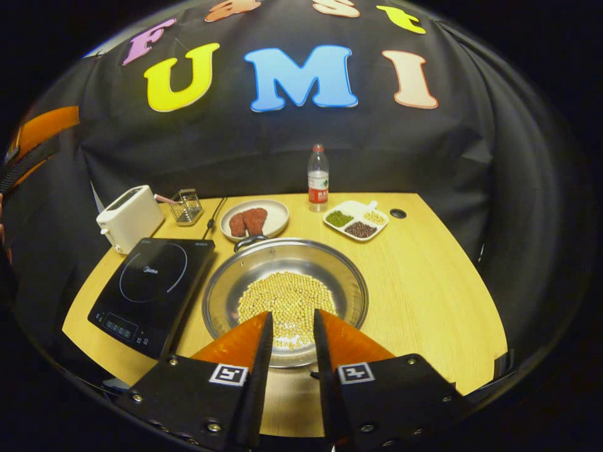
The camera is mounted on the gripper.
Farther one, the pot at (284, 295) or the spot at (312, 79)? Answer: the spot at (312, 79)
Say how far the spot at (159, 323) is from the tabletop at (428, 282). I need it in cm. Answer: ~52.6 centimeters
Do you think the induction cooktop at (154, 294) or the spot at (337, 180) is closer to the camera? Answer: the induction cooktop at (154, 294)
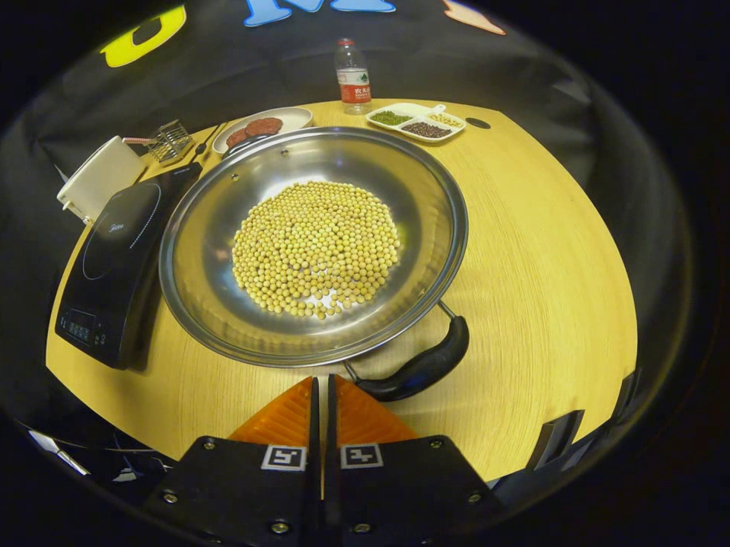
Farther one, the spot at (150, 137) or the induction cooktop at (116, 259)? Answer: the spot at (150, 137)
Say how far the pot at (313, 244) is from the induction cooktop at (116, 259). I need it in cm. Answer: ~26.2 centimeters
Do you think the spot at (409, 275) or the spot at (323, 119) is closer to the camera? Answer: the spot at (409, 275)
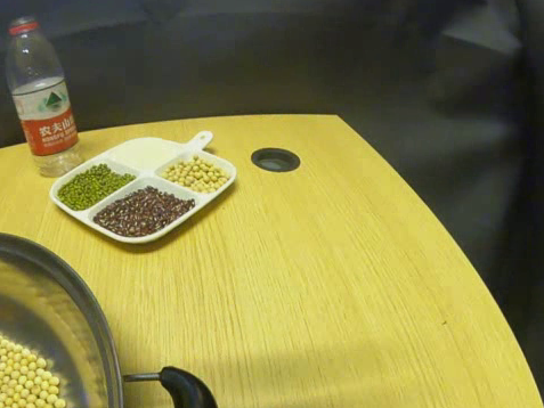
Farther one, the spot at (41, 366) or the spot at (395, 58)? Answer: the spot at (395, 58)
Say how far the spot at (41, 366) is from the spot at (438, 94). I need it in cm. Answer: ~63.8 centimeters
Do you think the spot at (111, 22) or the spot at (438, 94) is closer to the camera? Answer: the spot at (111, 22)
